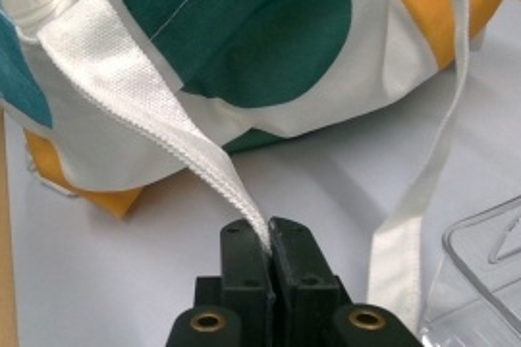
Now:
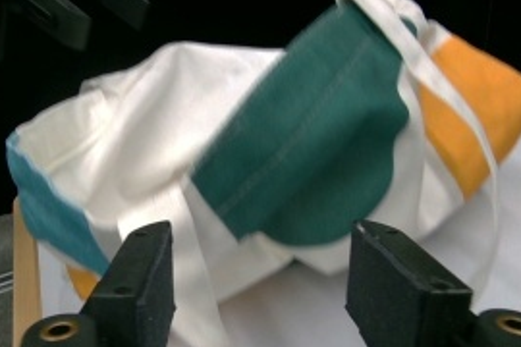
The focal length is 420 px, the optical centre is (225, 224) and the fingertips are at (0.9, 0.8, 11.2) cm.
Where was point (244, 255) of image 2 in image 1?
[197, 109]
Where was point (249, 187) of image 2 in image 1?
[182, 6]
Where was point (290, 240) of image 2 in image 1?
[247, 102]
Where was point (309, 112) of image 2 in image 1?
out of view
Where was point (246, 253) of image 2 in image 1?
[199, 107]
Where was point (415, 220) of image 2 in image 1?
[380, 83]
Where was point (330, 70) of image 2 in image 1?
out of view
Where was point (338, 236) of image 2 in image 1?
[297, 94]
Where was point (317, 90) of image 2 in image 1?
out of view
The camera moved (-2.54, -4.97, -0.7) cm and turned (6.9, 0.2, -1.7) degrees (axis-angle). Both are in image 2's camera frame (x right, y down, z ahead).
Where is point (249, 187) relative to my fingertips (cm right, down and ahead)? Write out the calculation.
Same point in image 1: (182, 6)
Lens distortion: small
With the camera's turn undone = (182, 6) rotated by (-6.9, -0.2, 1.7) degrees = (188, 66)
Shift in y = 66 - 187 = -121 px
Pixels from centre = 66 - 224 = -158 px
Depth = (focal length * move down - pixels from centre * move ahead) / shift = (420 * (-4.97) - (-158) * (-0.7)) / (-121) = (-2087.4 - 110.6) / (-121) = -2198 / (-121) = 18.2 cm
Right of the camera = (x - centre x) * depth / focal length = (249 - 225) * 18.2 / 420 = 1.0 cm
Down from the camera = (y - centre y) * depth / focal length = (187 - 224) * 18.2 / 420 = -1.6 cm
From the fingertips = (right, down, depth) - fingertips = (1.0, -1.6, 18.2) - (0.9, 0.8, 11.2) = (0.1, -2.4, 7.0) cm
If I closed now, would that point be between the fingertips? no
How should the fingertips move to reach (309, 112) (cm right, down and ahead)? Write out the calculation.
Same point in image 1: out of view, so can't triangulate
Depth ~ 18.6 cm
Right of the camera = (x - centre x) * depth / focal length = (309 - 225) * 18.6 / 420 = 3.7 cm
Down from the camera = (y - centre y) * depth / focal length = (112 - 224) * 18.6 / 420 = -5.0 cm
From the fingertips = (right, down, depth) - fingertips = (3.7, -5.0, 18.6) - (0.9, 0.8, 11.2) = (2.8, -5.8, 7.4) cm
If I closed now, would that point be between the fingertips? no
